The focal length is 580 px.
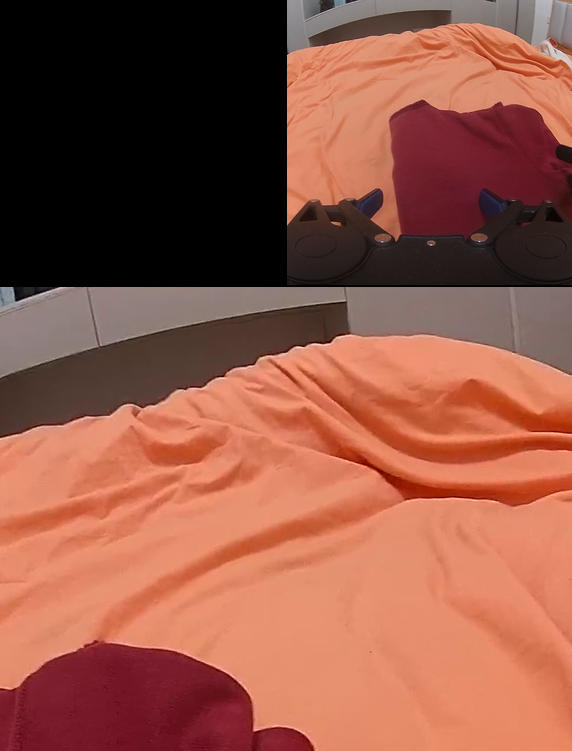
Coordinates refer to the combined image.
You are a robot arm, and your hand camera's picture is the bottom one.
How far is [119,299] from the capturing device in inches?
59.57

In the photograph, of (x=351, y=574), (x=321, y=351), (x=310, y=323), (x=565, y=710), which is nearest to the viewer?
(x=565, y=710)

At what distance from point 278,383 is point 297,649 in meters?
0.460

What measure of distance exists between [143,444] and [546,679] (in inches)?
22.30

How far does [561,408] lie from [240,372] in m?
0.412

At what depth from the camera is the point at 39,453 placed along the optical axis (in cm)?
81.6

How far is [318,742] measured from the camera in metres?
0.251

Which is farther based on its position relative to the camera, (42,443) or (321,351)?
(42,443)

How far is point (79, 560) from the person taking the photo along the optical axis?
529 mm

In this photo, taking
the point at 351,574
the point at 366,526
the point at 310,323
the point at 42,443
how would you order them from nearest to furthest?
1. the point at 351,574
2. the point at 366,526
3. the point at 42,443
4. the point at 310,323

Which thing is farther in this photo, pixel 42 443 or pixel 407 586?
pixel 42 443

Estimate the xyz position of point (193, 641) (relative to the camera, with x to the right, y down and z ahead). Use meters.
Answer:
(-0.060, 0.077, 0.368)

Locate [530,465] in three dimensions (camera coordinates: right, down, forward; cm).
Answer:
(24.9, -6.6, 57.1)

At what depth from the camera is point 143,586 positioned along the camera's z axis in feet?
1.450

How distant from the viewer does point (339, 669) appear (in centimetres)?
30.8

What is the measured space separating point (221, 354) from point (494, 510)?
54.17 inches

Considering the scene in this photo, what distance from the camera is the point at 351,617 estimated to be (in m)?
0.364

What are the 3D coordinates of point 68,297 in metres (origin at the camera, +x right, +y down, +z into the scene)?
(-0.591, -0.655, 1.499)

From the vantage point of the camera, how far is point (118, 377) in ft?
5.683

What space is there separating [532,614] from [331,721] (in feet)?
0.434

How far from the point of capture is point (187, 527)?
55.4 centimetres

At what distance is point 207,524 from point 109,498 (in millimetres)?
172
